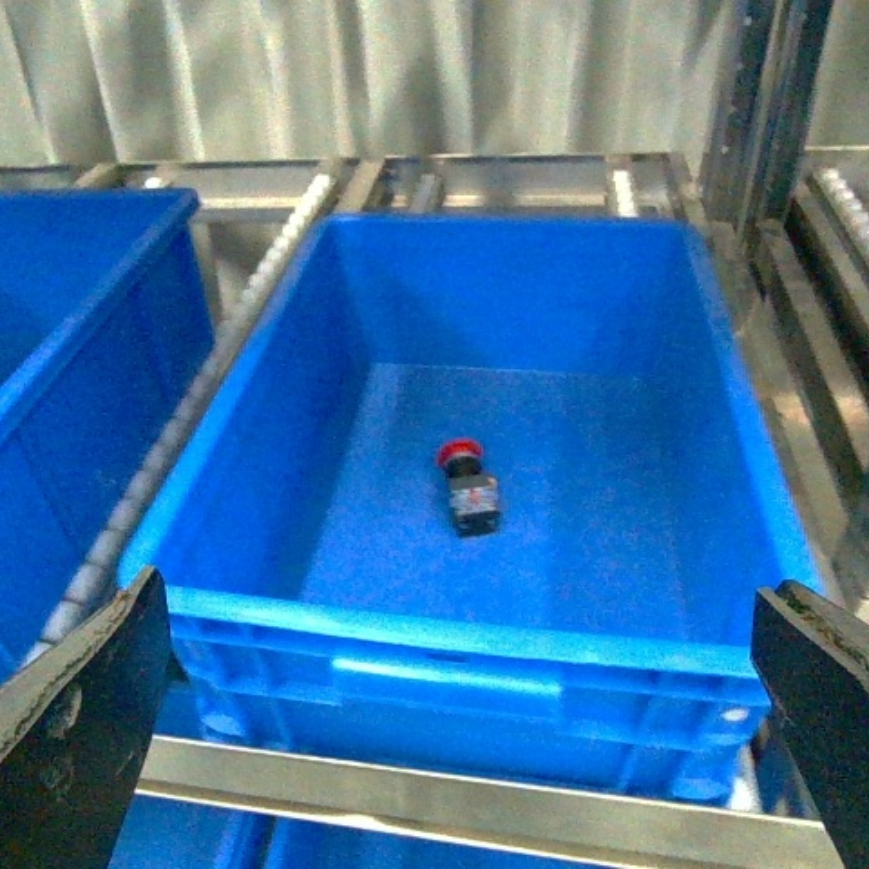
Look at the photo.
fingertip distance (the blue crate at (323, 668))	30 cm
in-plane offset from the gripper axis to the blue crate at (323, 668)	5 cm left, 22 cm down
